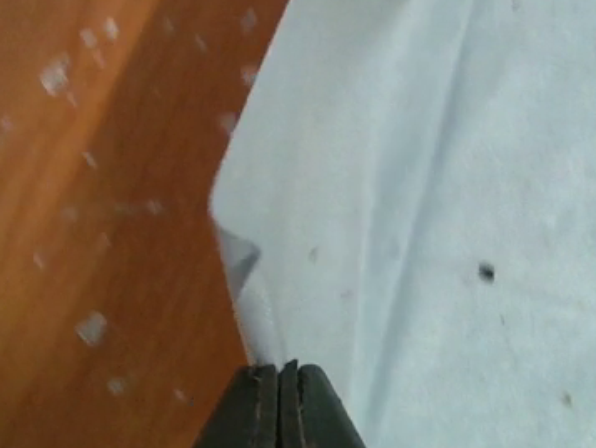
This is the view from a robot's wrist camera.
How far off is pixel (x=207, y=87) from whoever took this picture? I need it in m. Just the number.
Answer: 0.145
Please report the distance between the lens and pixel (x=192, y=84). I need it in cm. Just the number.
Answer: 14.5
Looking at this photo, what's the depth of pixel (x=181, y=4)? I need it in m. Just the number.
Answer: 0.147
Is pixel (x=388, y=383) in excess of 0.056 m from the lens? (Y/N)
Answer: Y
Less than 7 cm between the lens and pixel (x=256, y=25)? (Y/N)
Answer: N
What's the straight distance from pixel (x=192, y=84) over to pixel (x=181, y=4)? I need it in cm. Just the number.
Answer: 2.0
